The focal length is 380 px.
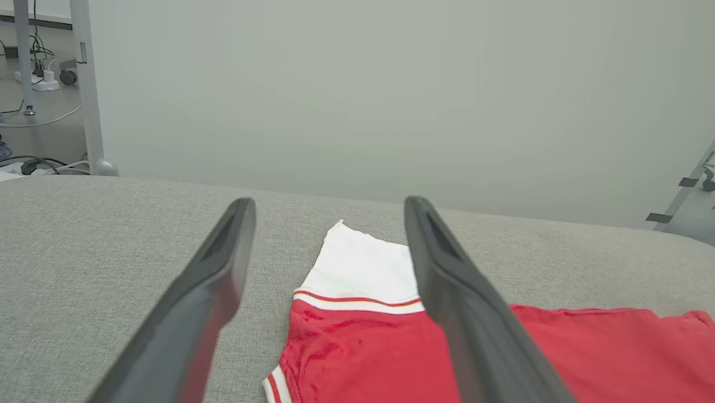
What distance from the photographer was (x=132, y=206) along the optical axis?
0.378m

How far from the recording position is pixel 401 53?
61.7 centimetres

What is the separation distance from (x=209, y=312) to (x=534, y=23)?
697 mm

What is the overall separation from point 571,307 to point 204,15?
2.004 ft

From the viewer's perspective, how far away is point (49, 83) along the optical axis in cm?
154.2

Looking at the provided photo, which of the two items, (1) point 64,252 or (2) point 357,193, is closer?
(1) point 64,252

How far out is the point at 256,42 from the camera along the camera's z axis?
579 millimetres

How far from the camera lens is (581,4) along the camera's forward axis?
0.609 m

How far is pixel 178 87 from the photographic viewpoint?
601 millimetres

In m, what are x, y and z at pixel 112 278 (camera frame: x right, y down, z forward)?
(-0.200, 0.064, 0.288)

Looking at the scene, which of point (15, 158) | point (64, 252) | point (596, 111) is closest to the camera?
point (64, 252)

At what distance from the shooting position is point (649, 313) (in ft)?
1.304

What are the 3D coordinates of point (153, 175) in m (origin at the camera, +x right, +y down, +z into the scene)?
(-0.395, -0.049, 0.687)

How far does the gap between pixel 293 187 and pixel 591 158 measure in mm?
580

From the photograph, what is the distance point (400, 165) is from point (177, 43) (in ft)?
1.457

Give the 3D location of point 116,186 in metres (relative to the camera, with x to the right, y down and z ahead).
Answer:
(-0.281, -0.017, 0.410)

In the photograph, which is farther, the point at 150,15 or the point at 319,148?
the point at 319,148

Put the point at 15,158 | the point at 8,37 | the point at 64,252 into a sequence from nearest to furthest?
the point at 64,252, the point at 15,158, the point at 8,37

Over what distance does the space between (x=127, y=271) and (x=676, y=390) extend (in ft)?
1.515

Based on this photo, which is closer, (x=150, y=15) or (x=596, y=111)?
(x=150, y=15)

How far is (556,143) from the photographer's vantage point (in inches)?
29.31

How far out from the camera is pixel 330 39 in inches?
23.27

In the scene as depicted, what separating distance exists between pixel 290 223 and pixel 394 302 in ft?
0.468
